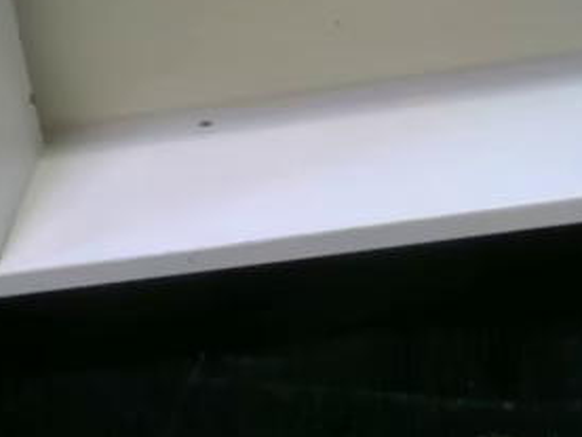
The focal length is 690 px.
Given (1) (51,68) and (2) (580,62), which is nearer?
(1) (51,68)

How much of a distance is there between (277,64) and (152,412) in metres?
0.26

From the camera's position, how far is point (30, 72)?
444 mm

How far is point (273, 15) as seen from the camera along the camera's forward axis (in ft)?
1.54

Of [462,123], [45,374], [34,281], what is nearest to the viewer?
[34,281]

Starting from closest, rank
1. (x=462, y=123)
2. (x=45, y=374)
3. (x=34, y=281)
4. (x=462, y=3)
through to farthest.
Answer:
(x=34, y=281) → (x=45, y=374) → (x=462, y=123) → (x=462, y=3)

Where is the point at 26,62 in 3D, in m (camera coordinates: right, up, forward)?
(-0.177, 0.105, 0.440)

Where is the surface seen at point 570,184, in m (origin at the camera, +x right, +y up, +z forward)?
(0.127, 0.016, 0.354)

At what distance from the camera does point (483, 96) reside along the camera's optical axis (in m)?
0.47

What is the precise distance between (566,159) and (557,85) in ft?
0.39

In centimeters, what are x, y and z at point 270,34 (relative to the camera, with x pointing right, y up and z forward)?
(-1.5, 12.4, 47.6)

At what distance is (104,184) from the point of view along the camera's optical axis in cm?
38.2

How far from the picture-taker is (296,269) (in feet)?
1.12

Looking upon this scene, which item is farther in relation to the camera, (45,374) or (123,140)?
(123,140)

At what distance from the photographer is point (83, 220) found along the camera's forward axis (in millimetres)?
343

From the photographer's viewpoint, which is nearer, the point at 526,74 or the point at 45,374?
the point at 45,374

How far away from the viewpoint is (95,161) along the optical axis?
1.352 feet

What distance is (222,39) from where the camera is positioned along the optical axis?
1.539 ft

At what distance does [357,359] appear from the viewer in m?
0.39

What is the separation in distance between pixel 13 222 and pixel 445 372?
9.33 inches

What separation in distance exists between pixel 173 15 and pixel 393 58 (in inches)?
6.14

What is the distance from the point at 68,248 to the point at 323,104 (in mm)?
221

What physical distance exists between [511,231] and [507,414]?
0.09 metres
